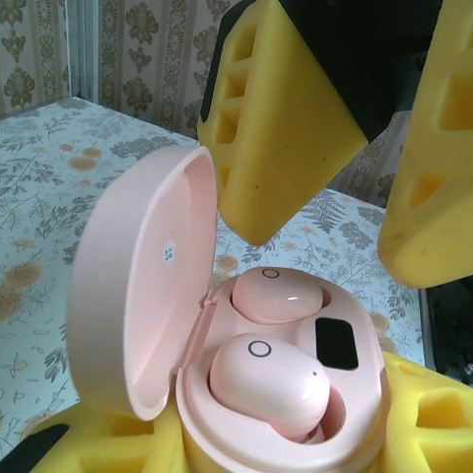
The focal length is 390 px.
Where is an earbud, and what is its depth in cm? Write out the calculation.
Position in the image: (264, 378)
Opposite edges: (216, 354), (325, 409)
Size in the image = sqrt((325 - 216)^2 + (409 - 354)^2) = 122 px
True size ≈ 2.0 cm
Distance = focal length * true size / size in the image = 390 * 2.0 / 122 = 6.4 cm
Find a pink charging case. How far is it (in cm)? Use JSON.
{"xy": [121, 354], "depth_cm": 4.8}
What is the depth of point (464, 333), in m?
0.481
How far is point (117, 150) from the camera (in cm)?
63.7
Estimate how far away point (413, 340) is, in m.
0.464
